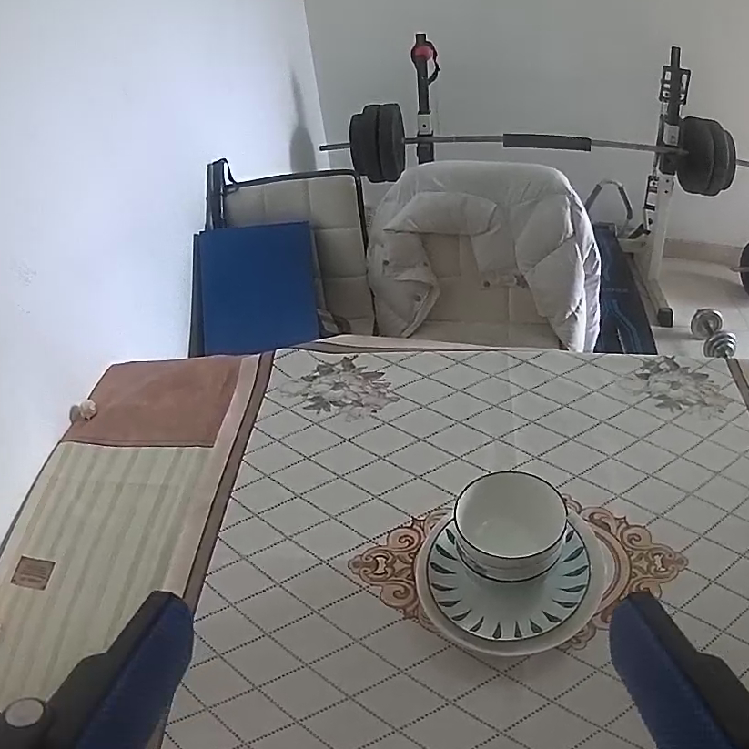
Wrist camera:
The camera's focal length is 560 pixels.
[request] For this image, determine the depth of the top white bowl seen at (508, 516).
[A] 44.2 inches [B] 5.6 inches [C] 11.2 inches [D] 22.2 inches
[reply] [D] 22.2 inches
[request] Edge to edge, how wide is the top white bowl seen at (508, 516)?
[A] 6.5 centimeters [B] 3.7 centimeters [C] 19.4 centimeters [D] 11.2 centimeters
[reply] [D] 11.2 centimeters
